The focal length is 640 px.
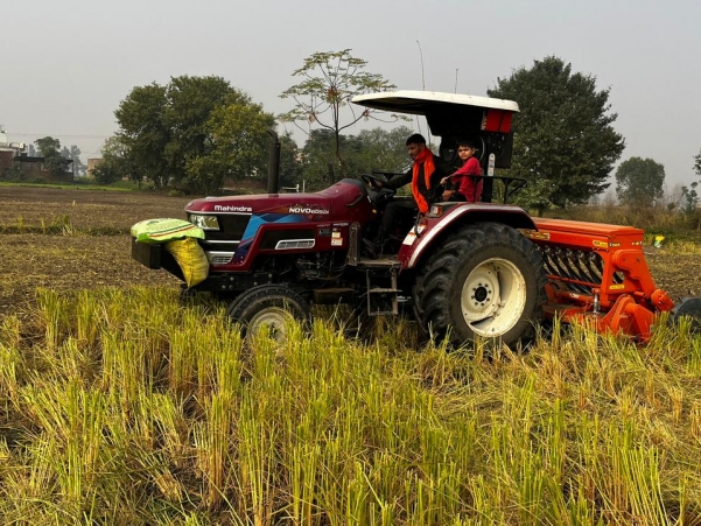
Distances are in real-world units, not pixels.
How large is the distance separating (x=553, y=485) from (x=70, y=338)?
135 inches

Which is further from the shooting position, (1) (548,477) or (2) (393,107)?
(2) (393,107)

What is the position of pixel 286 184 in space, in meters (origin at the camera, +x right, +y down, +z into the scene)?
(-4.97, -6.06, 49.28)

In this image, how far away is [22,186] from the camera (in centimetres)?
5293

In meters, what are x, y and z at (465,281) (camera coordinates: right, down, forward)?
(0.93, 0.15, 5.12)

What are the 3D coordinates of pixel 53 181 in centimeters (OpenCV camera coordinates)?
(-3289, -903, 7043)

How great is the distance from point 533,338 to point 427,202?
4.77 feet

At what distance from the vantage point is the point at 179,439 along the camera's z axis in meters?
3.05

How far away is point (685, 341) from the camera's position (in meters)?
4.87

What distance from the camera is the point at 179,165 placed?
5389cm

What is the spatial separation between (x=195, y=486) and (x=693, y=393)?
10.00 feet

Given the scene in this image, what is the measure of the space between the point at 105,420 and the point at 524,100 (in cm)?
3288

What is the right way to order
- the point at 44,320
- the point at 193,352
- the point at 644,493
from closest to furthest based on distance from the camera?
the point at 644,493
the point at 193,352
the point at 44,320

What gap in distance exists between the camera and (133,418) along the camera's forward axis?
11.0ft

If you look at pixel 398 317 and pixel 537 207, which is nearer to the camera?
pixel 398 317

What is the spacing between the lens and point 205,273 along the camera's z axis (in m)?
4.96

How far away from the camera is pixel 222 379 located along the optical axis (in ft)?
11.0

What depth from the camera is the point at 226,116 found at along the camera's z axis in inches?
1972

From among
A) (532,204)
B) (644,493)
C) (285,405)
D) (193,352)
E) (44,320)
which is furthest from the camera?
(532,204)

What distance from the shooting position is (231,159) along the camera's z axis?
1962 inches

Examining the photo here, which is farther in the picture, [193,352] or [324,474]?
[193,352]

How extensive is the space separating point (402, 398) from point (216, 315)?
2.20 meters

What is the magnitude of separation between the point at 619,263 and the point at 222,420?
377 centimetres
